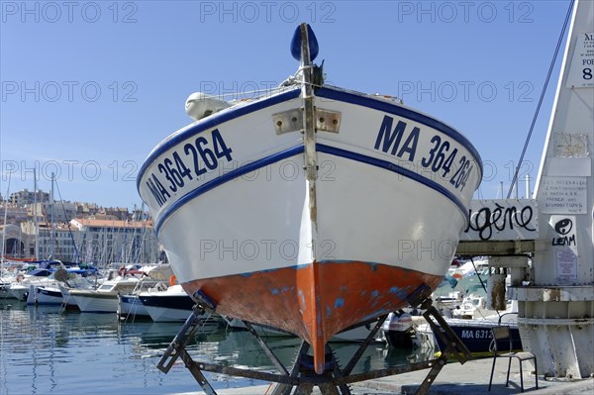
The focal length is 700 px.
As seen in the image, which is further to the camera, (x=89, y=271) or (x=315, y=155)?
(x=89, y=271)

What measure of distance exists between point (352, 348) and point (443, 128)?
15.4 metres

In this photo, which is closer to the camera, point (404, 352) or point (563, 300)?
point (563, 300)

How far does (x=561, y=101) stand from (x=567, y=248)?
1.97 metres

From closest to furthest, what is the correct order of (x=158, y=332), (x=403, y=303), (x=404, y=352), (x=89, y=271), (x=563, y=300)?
(x=403, y=303), (x=563, y=300), (x=404, y=352), (x=158, y=332), (x=89, y=271)

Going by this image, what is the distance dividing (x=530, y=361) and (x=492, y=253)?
158 centimetres

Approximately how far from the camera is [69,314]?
1454 inches

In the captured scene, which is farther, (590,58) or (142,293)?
(142,293)

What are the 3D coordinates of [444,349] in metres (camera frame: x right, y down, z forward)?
(1.53, 1.59, 7.28)

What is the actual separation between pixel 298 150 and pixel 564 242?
4768 millimetres

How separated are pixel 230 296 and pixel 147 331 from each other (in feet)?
73.5

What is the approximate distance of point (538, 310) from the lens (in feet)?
30.2

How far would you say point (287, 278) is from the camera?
6.21 metres

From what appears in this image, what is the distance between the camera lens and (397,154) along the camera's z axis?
20.4 ft

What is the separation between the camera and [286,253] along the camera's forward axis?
6.16 metres

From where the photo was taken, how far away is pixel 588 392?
584 cm

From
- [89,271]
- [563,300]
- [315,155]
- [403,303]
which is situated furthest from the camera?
[89,271]

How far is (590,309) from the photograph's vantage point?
9.07 meters

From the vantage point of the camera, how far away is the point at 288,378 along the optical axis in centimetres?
707

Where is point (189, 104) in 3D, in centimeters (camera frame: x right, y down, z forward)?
(-105, -91, 682)

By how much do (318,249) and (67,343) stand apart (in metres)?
20.4

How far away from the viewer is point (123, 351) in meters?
21.8

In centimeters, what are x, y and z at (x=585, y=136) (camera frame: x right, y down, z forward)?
(383, -82, 930)
